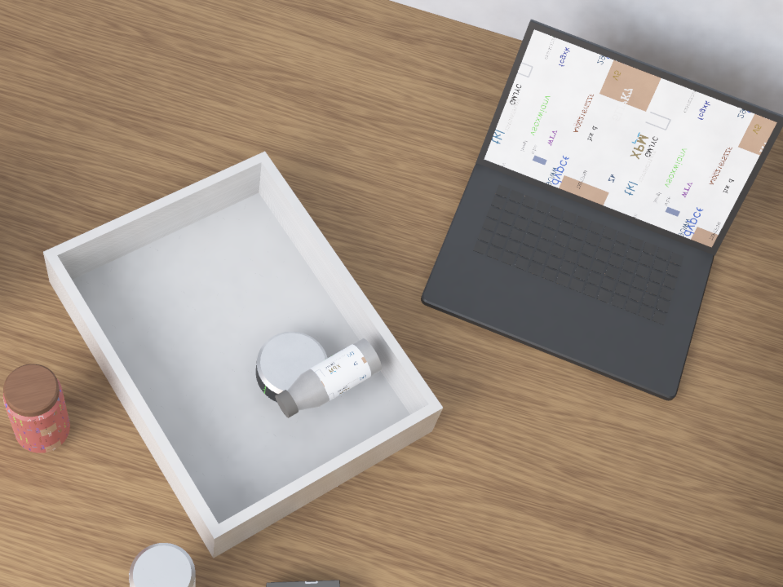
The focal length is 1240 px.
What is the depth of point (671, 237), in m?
1.660
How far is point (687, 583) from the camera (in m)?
1.453
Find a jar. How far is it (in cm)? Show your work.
Pixel: (36, 408)
Edge pixels: (9, 417), (63, 399)
Apparent size = sqrt((63 - 9)^2 + (417 - 399)^2) = 57 px
True size: about 5.9 cm
Distance = focal length * true size / apparent size = 1240 * 5.9 / 57 = 128.4 cm
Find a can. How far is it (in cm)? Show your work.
Pixel: (285, 361)
Edge pixels: (257, 383), (311, 337)
Apparent size = sqrt((311 - 257)^2 + (383 - 337)^2) = 71 px
True size: about 8.5 cm
Distance = focal length * true size / apparent size = 1240 * 8.5 / 71 = 148.5 cm
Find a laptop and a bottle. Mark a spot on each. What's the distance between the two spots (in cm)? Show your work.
Laptop: at (599, 209), depth: about 166.4 cm
Bottle: at (330, 378), depth: about 142.2 cm
Gap across the image: about 40.7 cm
Depth gap = 166.4 - 142.2 = 24.2 cm
Distance = sqrt(gap across the image^2 + depth gap^2) = sqrt(40.7^2 + 24.2^2) = 47.4 cm
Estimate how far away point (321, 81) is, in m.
1.714
